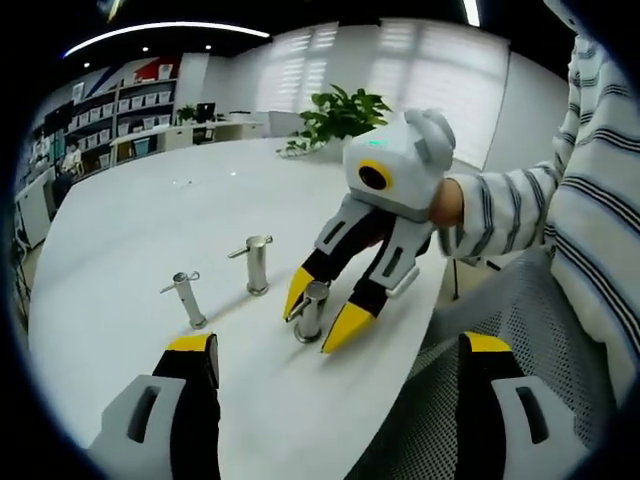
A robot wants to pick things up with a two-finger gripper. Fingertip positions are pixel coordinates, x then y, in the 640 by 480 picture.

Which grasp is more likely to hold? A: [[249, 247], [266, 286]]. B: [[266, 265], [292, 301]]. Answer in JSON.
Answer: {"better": "A", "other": "finger_hits_object"}

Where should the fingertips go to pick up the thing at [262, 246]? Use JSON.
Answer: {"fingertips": [[234, 262], [278, 272]]}

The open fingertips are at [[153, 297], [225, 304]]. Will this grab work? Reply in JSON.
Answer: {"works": true}

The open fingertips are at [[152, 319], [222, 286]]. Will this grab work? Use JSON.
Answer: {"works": true}

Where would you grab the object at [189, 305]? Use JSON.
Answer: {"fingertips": [[158, 321], [216, 284]]}

